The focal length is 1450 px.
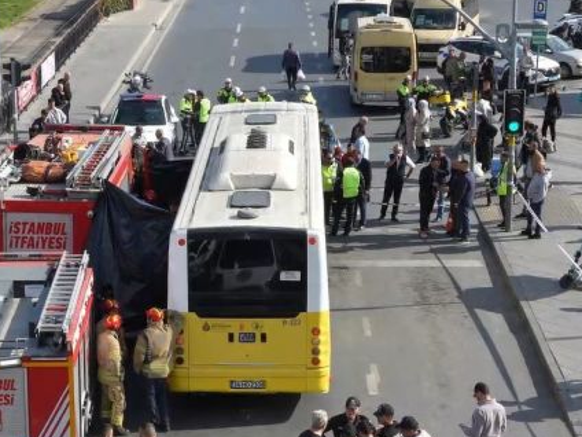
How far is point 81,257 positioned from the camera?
18587 mm

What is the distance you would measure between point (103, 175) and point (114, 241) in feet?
4.12

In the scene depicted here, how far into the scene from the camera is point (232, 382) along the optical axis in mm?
18547

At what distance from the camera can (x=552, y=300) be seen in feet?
77.5

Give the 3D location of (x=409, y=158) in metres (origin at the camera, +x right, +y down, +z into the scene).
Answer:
(2.65, -1.33, 32.58)

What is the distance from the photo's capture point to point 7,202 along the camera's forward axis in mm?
20317

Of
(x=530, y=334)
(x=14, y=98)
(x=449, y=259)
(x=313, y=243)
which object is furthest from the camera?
(x=14, y=98)

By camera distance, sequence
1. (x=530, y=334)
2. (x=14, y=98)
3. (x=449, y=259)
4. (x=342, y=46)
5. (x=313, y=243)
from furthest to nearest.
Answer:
(x=342, y=46) > (x=14, y=98) > (x=449, y=259) > (x=530, y=334) > (x=313, y=243)

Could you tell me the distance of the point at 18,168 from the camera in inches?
879

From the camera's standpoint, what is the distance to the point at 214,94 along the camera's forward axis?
43.7m

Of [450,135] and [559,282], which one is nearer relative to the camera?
[559,282]

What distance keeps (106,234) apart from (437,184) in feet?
30.7

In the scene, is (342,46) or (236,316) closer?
(236,316)

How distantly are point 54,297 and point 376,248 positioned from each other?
38.6 feet

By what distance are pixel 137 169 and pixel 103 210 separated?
5538 mm

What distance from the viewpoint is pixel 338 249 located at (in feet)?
89.8

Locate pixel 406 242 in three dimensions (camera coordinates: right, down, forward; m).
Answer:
(2.22, 0.46, 27.91)

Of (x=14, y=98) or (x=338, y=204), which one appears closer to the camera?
(x=338, y=204)

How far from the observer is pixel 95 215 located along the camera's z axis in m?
20.7

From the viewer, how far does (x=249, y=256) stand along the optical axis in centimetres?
1827

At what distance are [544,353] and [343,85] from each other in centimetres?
2542

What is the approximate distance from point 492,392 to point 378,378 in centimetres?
162

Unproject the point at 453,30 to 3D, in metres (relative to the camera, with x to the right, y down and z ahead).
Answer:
(5.45, -6.28, 48.99)
